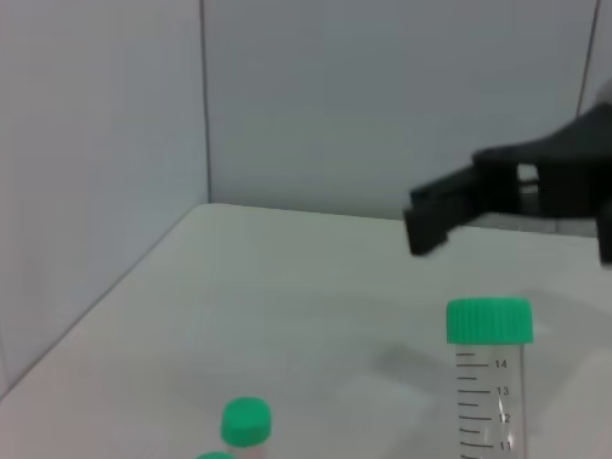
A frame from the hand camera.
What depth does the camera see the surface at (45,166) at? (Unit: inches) 20.5 inches from the camera.
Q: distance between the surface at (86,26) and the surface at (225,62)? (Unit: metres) About 0.227 metres.
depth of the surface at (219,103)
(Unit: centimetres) Its depth is about 78.4 centimetres.
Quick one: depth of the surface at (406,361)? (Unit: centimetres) Around 54.1 centimetres.
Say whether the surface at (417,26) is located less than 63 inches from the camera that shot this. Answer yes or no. Yes
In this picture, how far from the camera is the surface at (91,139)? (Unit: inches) Looks like 22.7 inches.
